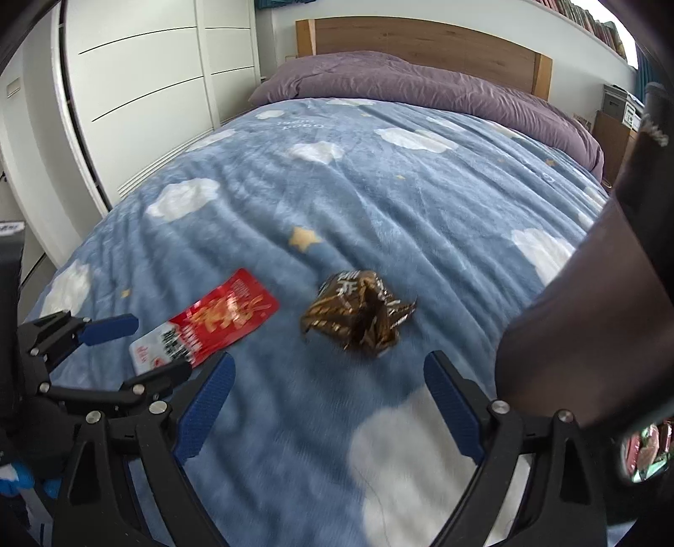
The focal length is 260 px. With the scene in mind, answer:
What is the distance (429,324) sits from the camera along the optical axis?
19.2 centimetres

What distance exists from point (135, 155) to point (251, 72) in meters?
0.984

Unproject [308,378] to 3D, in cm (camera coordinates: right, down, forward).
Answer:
(-1.5, 6.8, 17.2)

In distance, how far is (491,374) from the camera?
165 millimetres

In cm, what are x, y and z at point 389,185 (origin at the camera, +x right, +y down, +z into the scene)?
(8.2, -13.1, 33.0)

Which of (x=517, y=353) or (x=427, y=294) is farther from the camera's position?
(x=427, y=294)

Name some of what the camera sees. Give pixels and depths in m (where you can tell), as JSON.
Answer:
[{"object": "green tray", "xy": [644, 450]}, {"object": "tall dark appliance", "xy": [590, 303]}, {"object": "crumpled brown wrapper", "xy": [358, 316], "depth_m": 0.157}]

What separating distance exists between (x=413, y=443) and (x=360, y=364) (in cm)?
6.8

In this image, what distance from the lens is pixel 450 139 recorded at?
0.491m

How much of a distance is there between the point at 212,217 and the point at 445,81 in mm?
1032

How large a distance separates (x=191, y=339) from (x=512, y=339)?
264mm

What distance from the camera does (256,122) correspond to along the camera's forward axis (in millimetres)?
660

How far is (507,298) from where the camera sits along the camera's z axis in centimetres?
20.6

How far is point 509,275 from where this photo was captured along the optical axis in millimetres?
222

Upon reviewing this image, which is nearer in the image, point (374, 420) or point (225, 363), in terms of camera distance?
point (225, 363)

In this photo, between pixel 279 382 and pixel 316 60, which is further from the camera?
pixel 316 60

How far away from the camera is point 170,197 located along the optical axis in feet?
1.198

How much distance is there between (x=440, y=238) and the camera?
0.839ft
